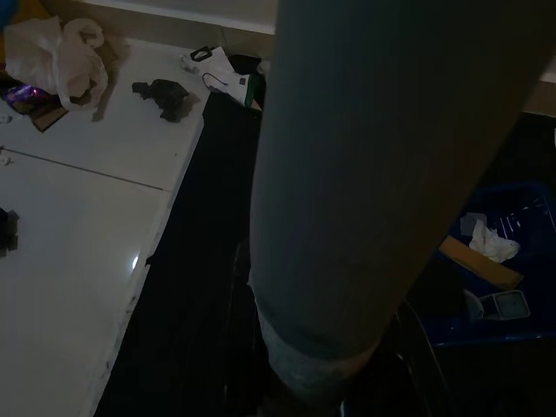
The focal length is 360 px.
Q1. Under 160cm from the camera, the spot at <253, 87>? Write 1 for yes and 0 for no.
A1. 1

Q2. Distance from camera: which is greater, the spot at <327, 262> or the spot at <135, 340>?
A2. The spot at <135, 340> is further.

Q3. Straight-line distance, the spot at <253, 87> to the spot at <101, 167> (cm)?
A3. That's roughly 38.3cm.

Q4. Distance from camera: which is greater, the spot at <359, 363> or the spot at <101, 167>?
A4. The spot at <101, 167>, I'd say.

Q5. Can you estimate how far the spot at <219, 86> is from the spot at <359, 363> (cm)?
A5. I'd say 74.3cm.

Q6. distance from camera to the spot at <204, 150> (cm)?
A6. I'd estimate 73.5cm.

